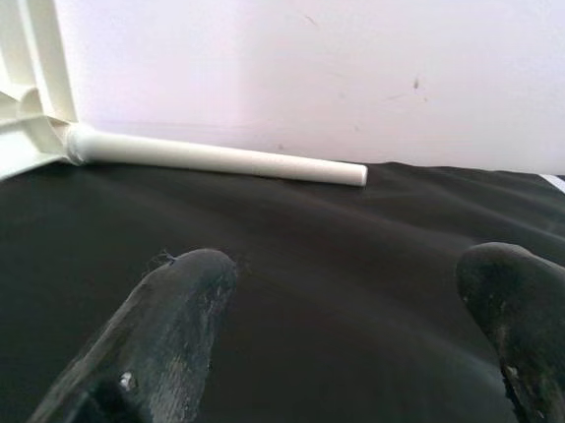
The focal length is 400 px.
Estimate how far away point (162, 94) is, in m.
0.600
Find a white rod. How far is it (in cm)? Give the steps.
Pixel: (89, 145)
Edge pixels: (68, 143), (365, 166)
Span in the image = sqrt((365 - 68)**2 + (166 - 143)**2) = 298 px
Actual span ~ 37.1 cm
Distance from the camera = focal length * actual span / span in the image = 400 * 37.1 / 298 = 49.8 cm
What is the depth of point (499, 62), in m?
0.560
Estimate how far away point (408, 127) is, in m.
0.603
